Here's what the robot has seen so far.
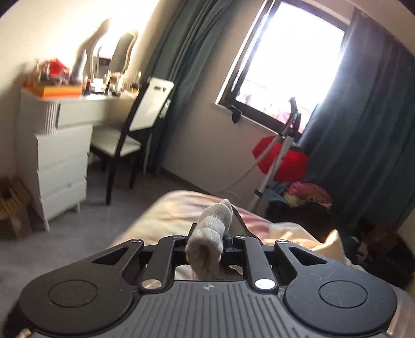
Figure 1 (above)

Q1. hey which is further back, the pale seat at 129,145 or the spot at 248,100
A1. spot at 248,100

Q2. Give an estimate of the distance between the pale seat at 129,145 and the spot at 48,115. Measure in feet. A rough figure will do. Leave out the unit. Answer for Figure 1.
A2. 2

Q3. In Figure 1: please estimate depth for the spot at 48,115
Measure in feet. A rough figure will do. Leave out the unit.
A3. 2

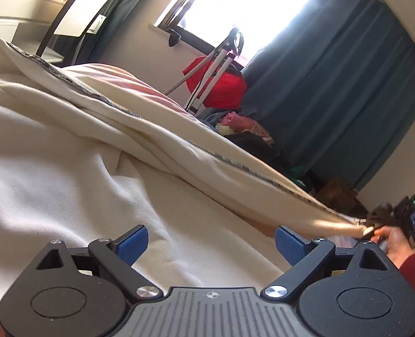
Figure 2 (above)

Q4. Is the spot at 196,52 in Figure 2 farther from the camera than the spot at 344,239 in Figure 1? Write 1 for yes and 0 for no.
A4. 1

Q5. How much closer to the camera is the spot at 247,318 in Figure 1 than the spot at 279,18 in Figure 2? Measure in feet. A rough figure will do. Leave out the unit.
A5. 4

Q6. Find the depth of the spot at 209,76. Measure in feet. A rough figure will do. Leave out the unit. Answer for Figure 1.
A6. 5

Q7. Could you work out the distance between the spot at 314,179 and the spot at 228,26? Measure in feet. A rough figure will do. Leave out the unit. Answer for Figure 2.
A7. 5

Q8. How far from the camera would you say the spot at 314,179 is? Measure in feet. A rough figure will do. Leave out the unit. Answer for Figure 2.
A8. 6

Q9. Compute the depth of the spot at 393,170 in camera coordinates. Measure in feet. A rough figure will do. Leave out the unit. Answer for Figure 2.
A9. 5

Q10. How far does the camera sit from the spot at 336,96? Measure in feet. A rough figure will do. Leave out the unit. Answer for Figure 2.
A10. 5

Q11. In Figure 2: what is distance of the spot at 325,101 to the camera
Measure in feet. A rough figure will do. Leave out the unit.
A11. 5

